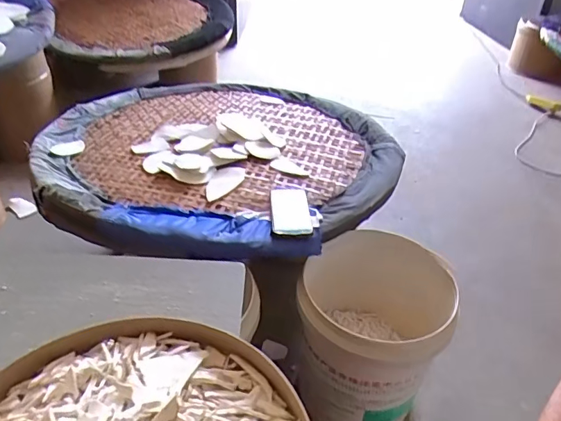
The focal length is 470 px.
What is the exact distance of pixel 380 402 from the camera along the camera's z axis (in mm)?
872

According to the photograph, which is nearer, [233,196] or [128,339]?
[128,339]

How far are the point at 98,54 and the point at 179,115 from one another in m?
0.743

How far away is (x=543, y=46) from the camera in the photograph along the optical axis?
5.712 feet

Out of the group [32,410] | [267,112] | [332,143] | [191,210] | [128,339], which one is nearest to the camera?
[32,410]

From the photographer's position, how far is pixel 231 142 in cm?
115.4

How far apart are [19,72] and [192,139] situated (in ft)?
2.907

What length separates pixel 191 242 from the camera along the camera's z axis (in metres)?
0.861

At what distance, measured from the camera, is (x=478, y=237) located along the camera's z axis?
1.452 metres

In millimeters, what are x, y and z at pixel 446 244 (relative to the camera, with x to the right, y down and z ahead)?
(512, 104, 1450)

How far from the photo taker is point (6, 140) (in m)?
1.713

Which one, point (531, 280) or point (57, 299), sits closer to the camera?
point (57, 299)

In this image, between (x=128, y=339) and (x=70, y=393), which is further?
(x=128, y=339)

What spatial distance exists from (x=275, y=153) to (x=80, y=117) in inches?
23.72

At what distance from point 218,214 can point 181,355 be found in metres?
0.489

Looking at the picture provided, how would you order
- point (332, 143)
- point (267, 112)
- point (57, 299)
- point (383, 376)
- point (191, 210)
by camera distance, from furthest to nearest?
point (267, 112)
point (332, 143)
point (191, 210)
point (383, 376)
point (57, 299)

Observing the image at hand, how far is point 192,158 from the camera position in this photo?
3.530ft

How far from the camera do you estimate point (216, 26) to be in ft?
7.298

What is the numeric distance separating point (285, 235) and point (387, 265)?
276 mm

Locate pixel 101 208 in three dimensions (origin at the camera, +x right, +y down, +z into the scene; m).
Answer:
(-0.356, -0.005, 0.934)

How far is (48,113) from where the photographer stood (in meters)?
1.856

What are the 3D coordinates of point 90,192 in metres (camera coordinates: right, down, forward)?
(-0.409, -0.040, 1.010)

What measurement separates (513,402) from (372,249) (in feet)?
1.509
